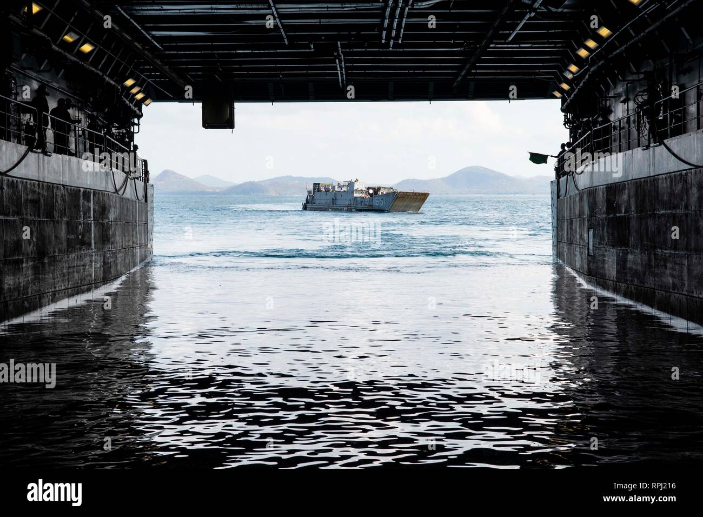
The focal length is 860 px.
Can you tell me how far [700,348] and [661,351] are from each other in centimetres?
80

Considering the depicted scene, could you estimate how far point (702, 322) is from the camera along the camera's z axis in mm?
17141

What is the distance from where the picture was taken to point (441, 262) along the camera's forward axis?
44406 millimetres

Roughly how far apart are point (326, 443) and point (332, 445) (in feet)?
0.29

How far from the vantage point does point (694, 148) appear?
1767 centimetres

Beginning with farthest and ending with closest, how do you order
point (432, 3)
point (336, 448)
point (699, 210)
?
point (432, 3) > point (699, 210) > point (336, 448)

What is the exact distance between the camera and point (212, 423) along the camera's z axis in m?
9.19

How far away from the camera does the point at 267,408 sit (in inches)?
389

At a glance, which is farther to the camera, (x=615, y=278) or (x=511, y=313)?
(x=615, y=278)

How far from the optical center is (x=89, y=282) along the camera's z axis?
26406 millimetres

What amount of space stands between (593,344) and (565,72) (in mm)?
22599

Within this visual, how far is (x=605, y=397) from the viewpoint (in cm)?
1052

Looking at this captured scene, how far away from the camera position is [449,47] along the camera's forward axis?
31281 millimetres

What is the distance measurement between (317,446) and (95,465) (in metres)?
2.02

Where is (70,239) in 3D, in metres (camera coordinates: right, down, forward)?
(-7.88, -0.54, 24.12)

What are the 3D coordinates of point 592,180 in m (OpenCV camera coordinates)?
(8.10, -2.63, 28.95)

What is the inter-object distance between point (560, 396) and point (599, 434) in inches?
75.8

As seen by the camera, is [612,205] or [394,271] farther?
[394,271]

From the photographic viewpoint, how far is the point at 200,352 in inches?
558

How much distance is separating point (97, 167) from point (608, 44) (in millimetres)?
16942

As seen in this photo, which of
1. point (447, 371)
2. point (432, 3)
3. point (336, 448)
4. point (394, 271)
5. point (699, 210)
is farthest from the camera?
point (394, 271)

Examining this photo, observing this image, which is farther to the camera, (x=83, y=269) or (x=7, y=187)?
(x=83, y=269)

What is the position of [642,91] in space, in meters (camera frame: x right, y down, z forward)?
(8.85, -5.09, 26.17)
